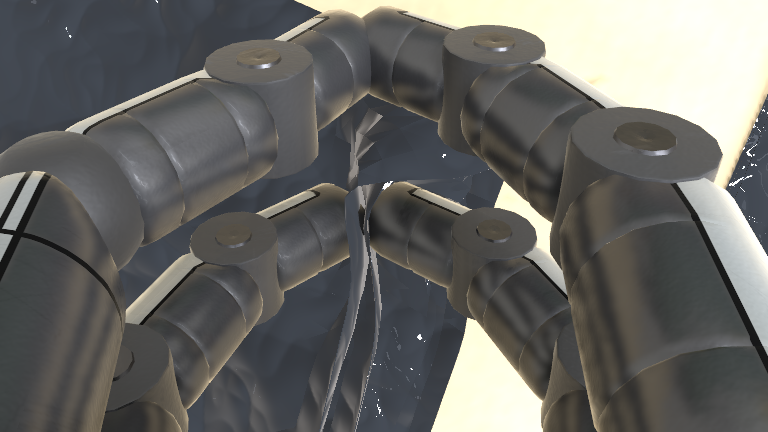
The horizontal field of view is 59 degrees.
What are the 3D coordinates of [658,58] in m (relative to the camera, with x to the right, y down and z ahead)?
(0.085, -0.049, 0.213)

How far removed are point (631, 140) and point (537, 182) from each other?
0.01 m

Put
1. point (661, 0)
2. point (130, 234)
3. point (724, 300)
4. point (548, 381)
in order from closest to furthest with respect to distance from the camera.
point (724, 300) < point (130, 234) < point (548, 381) < point (661, 0)

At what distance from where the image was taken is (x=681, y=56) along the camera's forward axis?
0.698 feet

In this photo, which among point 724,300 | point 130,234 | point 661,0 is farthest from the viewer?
point 661,0

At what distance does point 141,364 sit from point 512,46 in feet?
0.24

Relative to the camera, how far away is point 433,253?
0.430ft

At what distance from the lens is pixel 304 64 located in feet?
0.33

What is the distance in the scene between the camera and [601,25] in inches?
8.38

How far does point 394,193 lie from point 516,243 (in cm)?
2.8

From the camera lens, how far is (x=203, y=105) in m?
0.09

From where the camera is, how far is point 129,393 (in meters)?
0.10

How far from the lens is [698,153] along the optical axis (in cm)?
7.9

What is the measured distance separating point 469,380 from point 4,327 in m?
0.17

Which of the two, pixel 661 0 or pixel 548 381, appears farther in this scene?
pixel 661 0

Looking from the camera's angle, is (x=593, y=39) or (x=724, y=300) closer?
(x=724, y=300)

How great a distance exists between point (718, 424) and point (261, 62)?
0.247ft

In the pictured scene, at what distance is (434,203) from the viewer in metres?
0.14

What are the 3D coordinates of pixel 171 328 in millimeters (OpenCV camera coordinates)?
(-34, 18, 108)

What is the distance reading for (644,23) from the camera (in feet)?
0.70

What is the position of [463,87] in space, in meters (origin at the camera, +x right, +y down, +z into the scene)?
(0.012, -0.020, 0.105)

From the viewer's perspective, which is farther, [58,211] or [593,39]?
[593,39]

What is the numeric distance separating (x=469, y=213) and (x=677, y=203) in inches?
2.52
